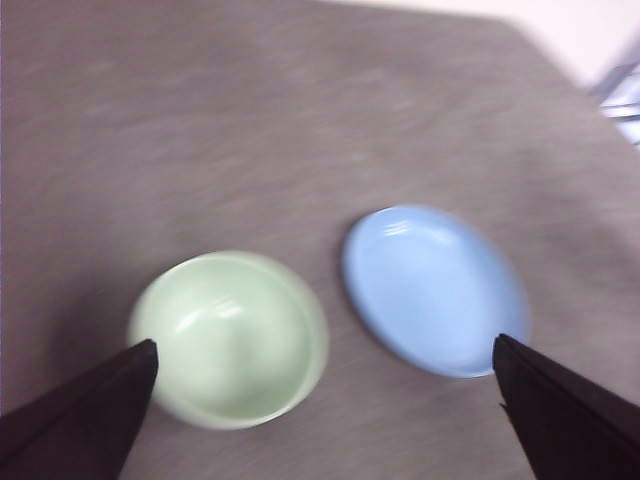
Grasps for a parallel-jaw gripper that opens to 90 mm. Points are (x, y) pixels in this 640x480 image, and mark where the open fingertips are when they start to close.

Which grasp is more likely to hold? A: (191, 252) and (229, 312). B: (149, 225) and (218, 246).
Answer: A

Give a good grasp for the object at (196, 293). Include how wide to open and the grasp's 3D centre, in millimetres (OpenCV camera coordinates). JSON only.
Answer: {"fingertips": [[234, 343], [271, 447]], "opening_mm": 83, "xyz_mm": [-58, 116, 348]}

